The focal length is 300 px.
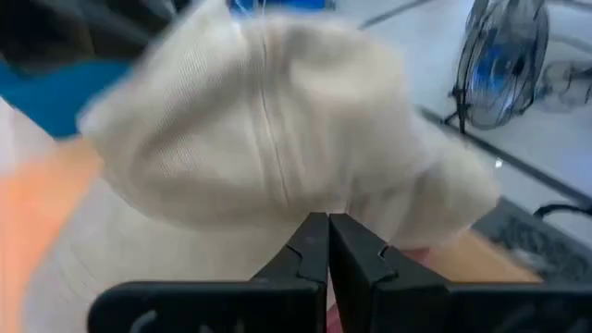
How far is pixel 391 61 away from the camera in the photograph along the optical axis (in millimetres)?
114

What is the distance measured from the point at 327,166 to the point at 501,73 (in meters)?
1.590

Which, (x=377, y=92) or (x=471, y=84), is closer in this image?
(x=377, y=92)

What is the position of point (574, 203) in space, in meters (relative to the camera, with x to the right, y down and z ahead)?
(1.124, 0.142, 1.205)

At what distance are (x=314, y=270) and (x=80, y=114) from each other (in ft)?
1.116

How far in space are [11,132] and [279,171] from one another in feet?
1.214

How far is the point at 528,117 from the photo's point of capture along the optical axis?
1.566 meters

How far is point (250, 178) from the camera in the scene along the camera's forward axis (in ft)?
0.368

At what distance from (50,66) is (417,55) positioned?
2.158m

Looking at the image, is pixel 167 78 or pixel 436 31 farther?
pixel 436 31

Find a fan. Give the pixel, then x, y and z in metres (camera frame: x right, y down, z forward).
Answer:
(500,64), at (0.898, -0.459, 1.314)

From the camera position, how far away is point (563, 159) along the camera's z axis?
136.4 centimetres

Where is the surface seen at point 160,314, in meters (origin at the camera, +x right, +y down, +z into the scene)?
(-0.017, 0.018, 0.036)

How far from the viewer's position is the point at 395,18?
2.388m

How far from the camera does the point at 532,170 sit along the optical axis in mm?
1332

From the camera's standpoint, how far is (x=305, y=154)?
0.362 feet

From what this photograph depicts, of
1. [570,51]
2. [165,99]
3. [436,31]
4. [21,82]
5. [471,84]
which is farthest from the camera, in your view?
[436,31]

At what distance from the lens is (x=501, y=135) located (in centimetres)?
149.2
